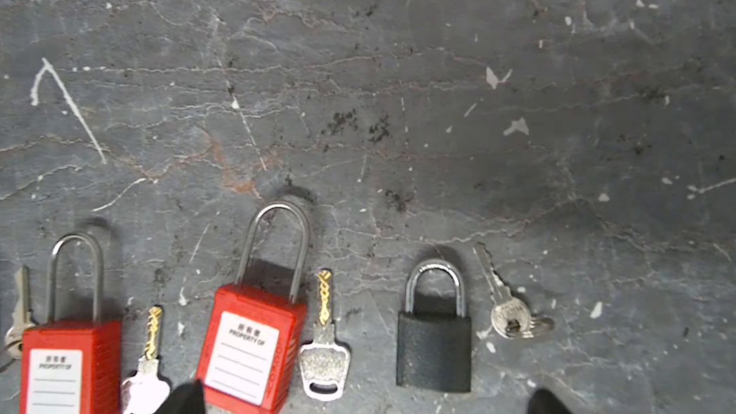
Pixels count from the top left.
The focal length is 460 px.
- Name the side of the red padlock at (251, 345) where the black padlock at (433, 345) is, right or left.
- right
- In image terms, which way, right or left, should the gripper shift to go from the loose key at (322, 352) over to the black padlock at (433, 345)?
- right
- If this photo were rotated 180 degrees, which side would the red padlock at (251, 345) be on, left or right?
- right
